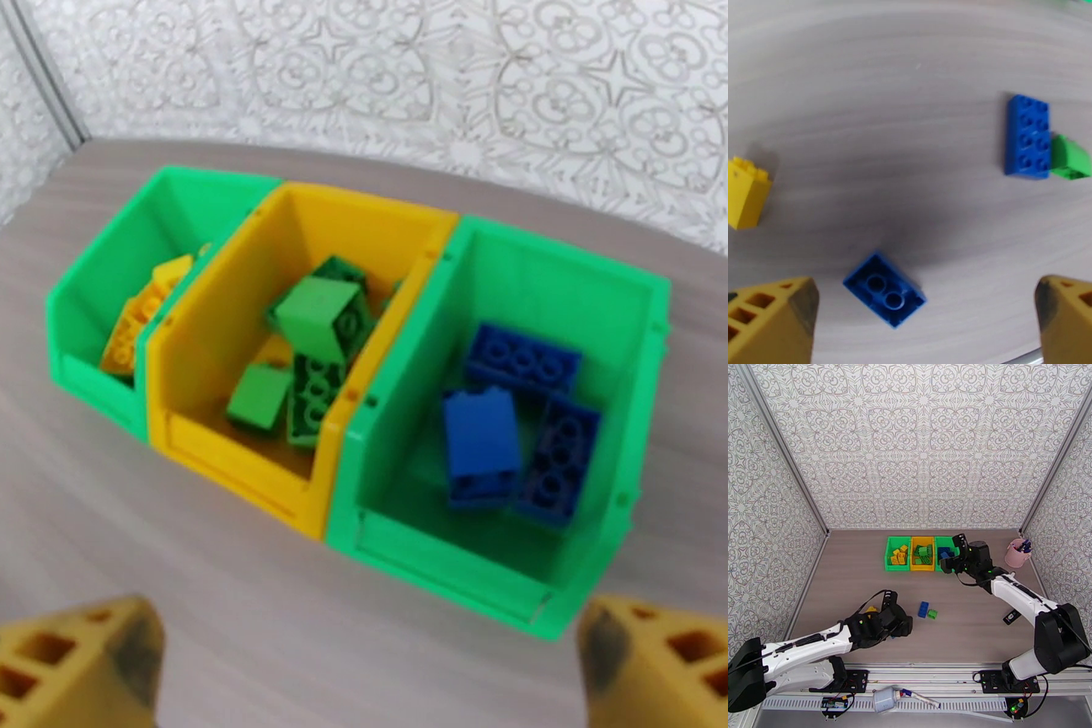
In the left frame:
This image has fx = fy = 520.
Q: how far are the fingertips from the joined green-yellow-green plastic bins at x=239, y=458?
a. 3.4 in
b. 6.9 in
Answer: b.
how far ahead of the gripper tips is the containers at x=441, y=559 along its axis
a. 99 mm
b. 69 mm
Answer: a.
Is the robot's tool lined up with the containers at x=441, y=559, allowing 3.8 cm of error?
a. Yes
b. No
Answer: b.
